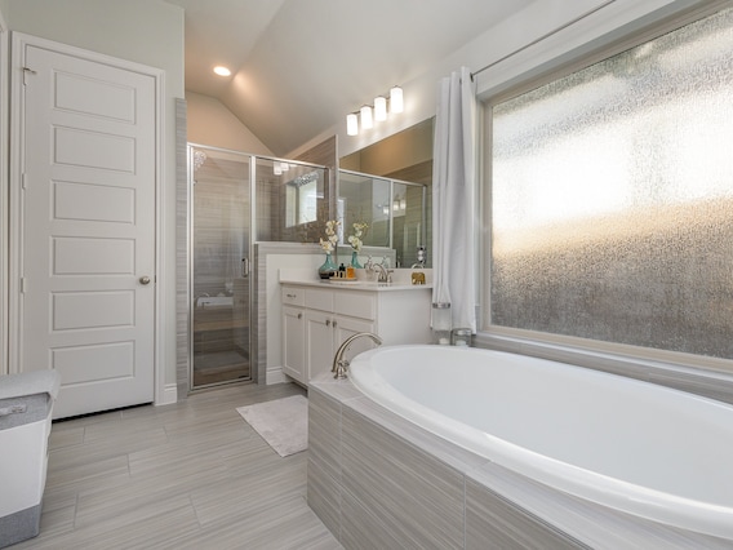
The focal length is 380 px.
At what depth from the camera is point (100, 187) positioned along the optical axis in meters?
2.59

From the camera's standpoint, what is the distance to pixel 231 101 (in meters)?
4.51

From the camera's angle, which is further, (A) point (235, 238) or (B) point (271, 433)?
(A) point (235, 238)

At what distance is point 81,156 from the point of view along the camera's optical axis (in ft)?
8.34

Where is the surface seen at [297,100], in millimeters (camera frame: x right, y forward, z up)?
(-649, 3662, 1660)

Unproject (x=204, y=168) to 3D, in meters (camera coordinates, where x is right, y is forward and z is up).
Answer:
(-1.29, 3.12, 0.85)

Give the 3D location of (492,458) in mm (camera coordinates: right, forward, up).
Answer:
(283, 844, -412)

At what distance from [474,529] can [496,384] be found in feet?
3.27

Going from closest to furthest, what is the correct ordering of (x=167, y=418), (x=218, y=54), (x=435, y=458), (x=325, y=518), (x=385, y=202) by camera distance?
(x=435, y=458)
(x=325, y=518)
(x=167, y=418)
(x=385, y=202)
(x=218, y=54)

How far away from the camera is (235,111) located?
4.67m

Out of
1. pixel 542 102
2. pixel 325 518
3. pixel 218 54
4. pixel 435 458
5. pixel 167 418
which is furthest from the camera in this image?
pixel 218 54

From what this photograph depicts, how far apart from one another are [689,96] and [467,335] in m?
1.51

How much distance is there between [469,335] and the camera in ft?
7.41

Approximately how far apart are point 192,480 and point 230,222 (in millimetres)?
2014

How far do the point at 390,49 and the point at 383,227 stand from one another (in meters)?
1.25

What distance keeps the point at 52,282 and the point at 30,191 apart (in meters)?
0.56

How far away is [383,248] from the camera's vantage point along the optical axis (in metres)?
3.08

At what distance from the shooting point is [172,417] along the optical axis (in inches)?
99.5

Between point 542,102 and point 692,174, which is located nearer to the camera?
point 692,174

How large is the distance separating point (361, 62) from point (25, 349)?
2.91 metres

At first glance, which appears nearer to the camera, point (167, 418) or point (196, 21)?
point (167, 418)

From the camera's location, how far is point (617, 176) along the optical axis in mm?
1745

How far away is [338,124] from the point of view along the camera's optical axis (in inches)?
137
